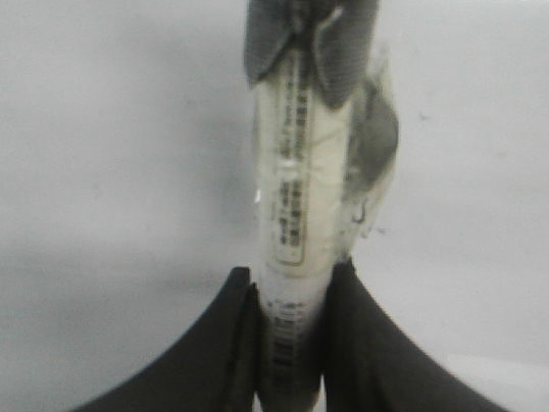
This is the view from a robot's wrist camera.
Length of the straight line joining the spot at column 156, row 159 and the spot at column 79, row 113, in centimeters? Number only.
2.8

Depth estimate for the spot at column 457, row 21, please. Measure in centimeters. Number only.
13.4

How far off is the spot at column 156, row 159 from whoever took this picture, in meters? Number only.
0.165

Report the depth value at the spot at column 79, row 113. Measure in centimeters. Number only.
16.2

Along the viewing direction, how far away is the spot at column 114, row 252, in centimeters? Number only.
18.3

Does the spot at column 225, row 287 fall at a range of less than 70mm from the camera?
no

